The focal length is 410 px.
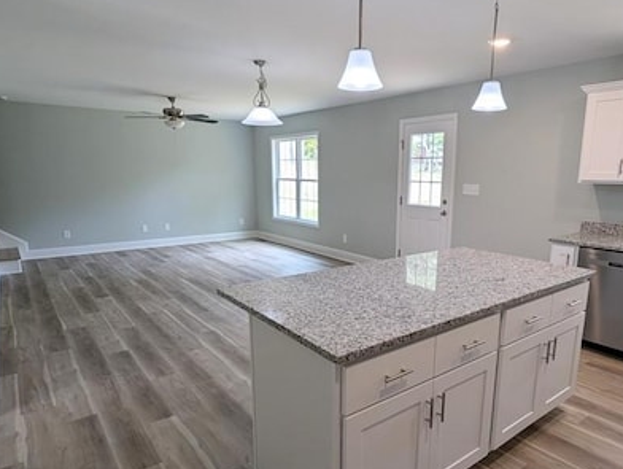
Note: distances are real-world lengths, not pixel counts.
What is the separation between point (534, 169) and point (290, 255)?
414 cm

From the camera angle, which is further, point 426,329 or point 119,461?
point 119,461

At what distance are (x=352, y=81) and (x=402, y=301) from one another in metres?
1.02

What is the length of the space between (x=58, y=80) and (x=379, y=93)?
378 centimetres

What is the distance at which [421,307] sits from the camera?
5.33 feet

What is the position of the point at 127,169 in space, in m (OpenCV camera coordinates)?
(-3.15, -1.11, 7.68)

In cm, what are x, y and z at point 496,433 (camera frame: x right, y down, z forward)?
(90, 96, 186)

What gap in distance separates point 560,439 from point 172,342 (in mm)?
2935

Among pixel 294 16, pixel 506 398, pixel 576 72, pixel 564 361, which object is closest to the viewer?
pixel 506 398

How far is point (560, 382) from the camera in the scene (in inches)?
86.4

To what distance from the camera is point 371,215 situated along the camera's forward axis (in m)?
6.11

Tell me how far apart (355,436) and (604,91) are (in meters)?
3.50

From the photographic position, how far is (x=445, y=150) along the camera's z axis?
4938 mm

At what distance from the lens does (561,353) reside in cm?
216

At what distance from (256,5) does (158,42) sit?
122 centimetres

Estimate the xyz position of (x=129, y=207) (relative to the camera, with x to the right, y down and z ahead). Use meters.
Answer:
(-3.18, -0.45, 7.76)

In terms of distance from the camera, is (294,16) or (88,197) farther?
(88,197)

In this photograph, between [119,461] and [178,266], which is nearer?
[119,461]

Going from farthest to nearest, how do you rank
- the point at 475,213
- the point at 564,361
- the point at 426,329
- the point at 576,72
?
the point at 475,213 → the point at 576,72 → the point at 564,361 → the point at 426,329

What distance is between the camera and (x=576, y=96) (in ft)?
12.3

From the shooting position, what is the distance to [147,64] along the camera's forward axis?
14.2 feet

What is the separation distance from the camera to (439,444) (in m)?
1.61

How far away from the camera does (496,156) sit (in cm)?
443
